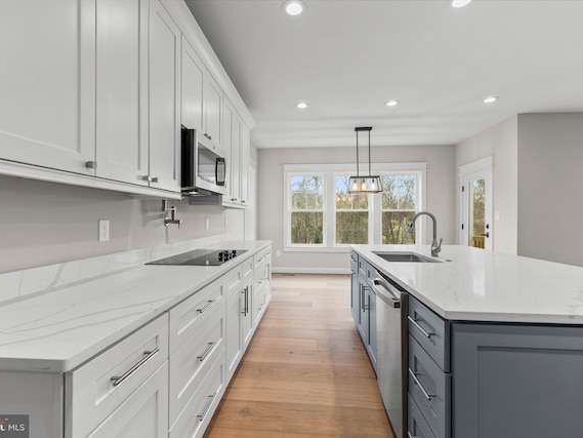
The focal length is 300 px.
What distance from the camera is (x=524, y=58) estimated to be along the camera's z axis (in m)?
2.84

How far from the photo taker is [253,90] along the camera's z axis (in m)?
3.50

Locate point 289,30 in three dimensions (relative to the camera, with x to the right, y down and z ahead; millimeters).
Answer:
(-19, -1510, 2365)

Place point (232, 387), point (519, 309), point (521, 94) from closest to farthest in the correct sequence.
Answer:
1. point (519, 309)
2. point (232, 387)
3. point (521, 94)

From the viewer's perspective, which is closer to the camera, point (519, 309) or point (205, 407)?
point (519, 309)

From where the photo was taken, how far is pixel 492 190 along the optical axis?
4.97 metres

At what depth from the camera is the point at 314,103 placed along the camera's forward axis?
3.88 metres

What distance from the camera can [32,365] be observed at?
0.65 meters

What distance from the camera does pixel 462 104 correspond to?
3970mm

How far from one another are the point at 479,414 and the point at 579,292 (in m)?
0.71

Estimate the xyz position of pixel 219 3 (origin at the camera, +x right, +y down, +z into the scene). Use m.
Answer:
(-0.51, -1.52, 2.07)

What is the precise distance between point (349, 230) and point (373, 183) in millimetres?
1980

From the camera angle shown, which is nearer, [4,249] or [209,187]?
[4,249]

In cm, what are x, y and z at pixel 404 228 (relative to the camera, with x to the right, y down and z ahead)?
(239, 20, 633)

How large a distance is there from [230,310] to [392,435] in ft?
3.98

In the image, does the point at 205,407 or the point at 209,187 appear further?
the point at 209,187

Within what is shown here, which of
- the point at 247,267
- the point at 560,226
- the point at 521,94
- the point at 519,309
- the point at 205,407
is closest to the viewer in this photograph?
the point at 519,309

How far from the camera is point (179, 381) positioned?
4.10ft

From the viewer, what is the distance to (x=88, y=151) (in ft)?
3.81

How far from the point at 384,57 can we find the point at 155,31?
2.06m

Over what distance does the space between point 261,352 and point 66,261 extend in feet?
5.96

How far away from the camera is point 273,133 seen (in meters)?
5.31

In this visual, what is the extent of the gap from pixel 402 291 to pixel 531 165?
420cm
